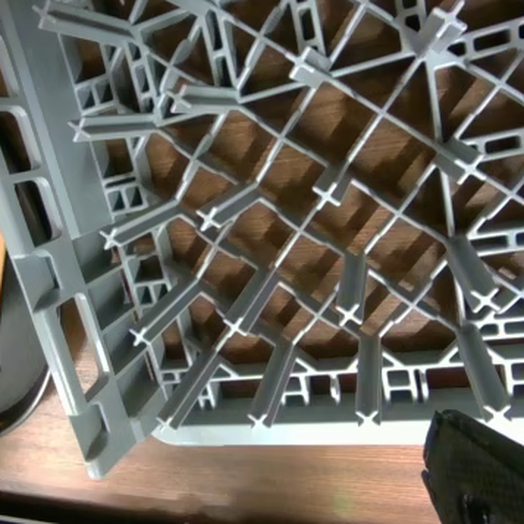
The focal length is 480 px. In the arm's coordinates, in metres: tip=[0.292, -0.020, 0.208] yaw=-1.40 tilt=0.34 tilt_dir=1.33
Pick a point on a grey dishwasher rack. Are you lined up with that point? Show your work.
Grey dishwasher rack: pixel (360, 216)
Spot straight below the gripper: (320, 219)
Error right in the picture ≈ 0.023 m
Error up in the picture ≈ 0.003 m
Picture right, in the arm's axes = (cos(yaw), sin(yaw)) = (cos(-1.40), sin(-1.40)) = (0.170, -0.985)
Picture up, in the arm's axes = (-sin(yaw), cos(yaw)) = (0.985, 0.170)
Move = error right × picture right + error up × picture up = 0.023 × (0.170, -0.985) + 0.003 × (0.985, 0.170) = (0.007, -0.022) m
New position = tip + move = (0.292, -0.020) + (0.007, -0.022) = (0.299, -0.042) m
Distance to move = √(0.007² + (-0.022)²) = 0.023 m
Lined up (within 0.02 m)? 0.023 ≥ 0.02, so no
